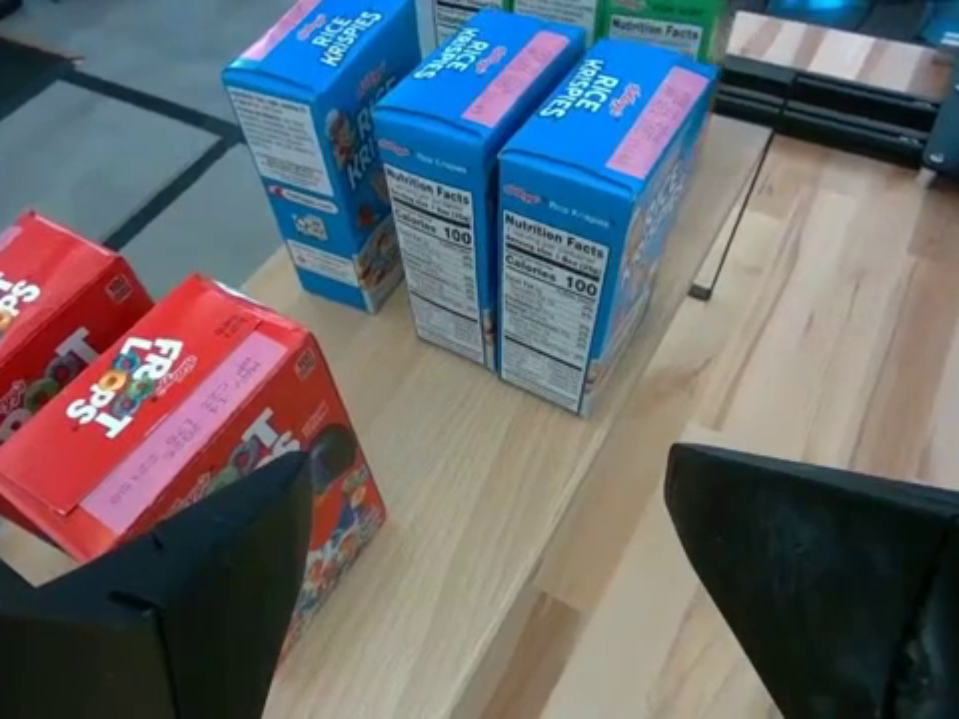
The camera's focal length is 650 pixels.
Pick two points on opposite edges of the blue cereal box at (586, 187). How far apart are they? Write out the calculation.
Real span ≈ 13.5 cm
Edges: (521, 385), (635, 44)
Span in the image = √((635 − 521)² + (385 − 44)²) = 360 px
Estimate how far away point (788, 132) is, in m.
0.596
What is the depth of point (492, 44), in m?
0.224
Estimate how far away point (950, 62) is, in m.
0.622
